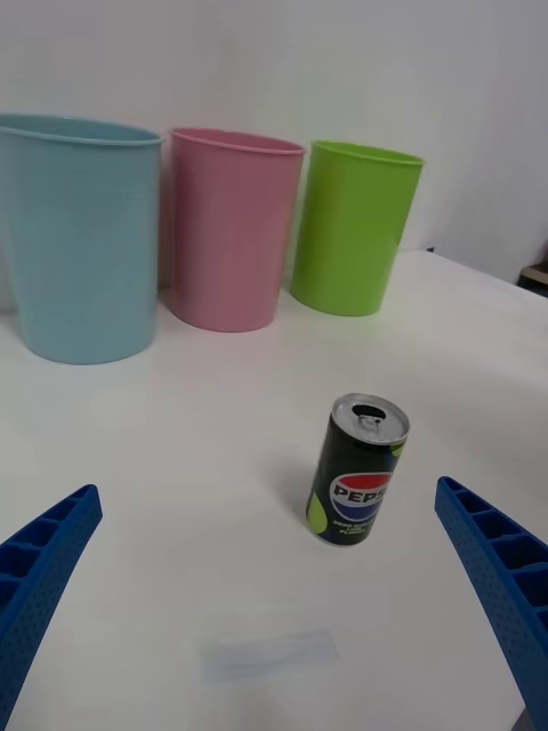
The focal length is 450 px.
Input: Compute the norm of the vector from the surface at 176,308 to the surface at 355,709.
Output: 482 millimeters
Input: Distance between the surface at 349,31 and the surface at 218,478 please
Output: 653 millimeters
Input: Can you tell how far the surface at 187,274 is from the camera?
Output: 562 millimeters
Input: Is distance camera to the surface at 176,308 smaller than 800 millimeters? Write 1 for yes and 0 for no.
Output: 1
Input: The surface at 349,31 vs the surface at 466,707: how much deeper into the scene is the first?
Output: 387 millimeters
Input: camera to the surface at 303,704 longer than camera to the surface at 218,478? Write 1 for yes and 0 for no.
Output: 0
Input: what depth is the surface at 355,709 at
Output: 244 millimeters
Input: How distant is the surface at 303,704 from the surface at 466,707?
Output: 94 millimeters
